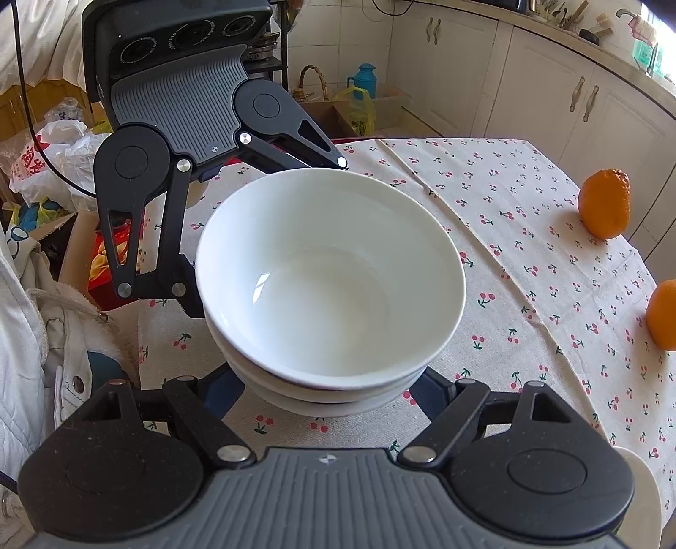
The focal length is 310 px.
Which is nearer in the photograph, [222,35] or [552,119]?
[222,35]

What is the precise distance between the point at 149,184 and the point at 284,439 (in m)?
0.153

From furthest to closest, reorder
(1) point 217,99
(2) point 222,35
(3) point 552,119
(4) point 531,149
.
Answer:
1. (3) point 552,119
2. (4) point 531,149
3. (1) point 217,99
4. (2) point 222,35

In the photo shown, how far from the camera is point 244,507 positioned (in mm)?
41

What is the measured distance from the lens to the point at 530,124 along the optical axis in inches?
34.04

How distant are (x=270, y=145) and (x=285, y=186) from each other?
0.168ft

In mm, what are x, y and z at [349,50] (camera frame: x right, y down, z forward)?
(122, -1338, 1378)

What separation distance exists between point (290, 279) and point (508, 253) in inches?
8.80

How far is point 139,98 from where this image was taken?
4.67 inches

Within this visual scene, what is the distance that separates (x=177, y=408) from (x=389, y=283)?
105mm

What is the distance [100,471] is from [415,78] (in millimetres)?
1845

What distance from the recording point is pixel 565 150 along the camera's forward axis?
76.8cm

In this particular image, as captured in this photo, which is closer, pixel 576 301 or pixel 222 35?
pixel 222 35

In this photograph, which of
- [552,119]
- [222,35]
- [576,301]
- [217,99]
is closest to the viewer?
[222,35]

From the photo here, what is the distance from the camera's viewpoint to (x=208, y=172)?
0.509ft

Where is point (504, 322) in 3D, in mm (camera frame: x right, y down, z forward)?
(137, 25, 216)

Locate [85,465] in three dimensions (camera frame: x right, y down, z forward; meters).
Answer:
(-0.048, 0.035, 0.041)

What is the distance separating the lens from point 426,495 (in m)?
0.043

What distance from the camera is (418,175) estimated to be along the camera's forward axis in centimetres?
32.4

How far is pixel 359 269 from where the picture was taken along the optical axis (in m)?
0.152

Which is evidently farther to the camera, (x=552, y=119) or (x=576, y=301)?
(x=552, y=119)

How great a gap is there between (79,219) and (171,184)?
0.689 m

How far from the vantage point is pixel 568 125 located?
709mm
